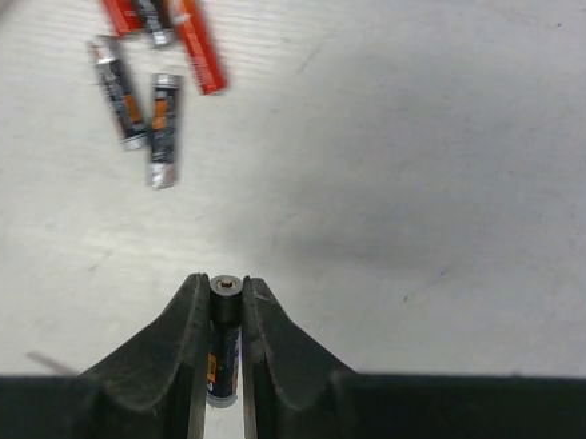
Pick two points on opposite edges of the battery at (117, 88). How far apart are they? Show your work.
Actual span: about 4.2 cm
Edges: (100, 36), (138, 147)
Span in pixels = sqrt((138 - 100)^2 + (147 - 36)^2) = 117 px
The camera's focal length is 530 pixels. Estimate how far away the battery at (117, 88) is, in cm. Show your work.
Depth = focal length * actual span / span in pixels = 530 * 4.2 / 117 = 19.0 cm
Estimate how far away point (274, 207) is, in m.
0.21
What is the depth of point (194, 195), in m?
0.21
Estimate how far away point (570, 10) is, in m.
0.18
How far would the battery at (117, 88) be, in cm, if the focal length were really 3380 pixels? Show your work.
Depth = focal length * actual span / span in pixels = 3380 * 4.2 / 117 = 121.3 cm
